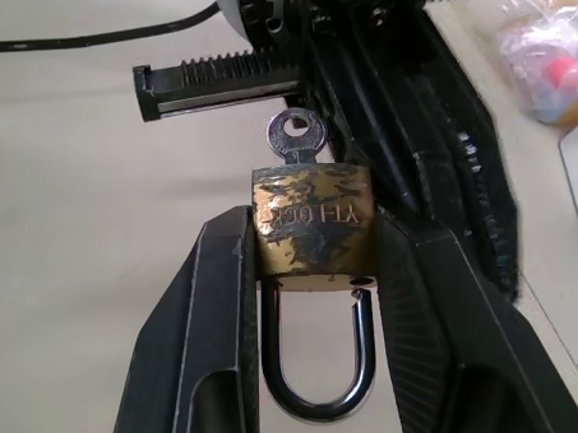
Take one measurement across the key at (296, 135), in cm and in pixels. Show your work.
Physical size ≈ 1.3 cm
Edge pixels: (267, 135), (327, 135)
Apparent size = 327 − 267 = 60 px
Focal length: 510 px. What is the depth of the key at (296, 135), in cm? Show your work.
Distance = focal length × physical size ÷ apparent size = 510 × 1.3 ÷ 60 = 11.1 cm
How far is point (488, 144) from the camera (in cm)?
10.0
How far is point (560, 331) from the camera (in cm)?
29.7
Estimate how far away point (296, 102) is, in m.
0.140
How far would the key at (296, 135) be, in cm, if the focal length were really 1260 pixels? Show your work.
Distance = focal length × physical size ÷ apparent size = 1260 × 1.3 ÷ 60 = 27.3 cm
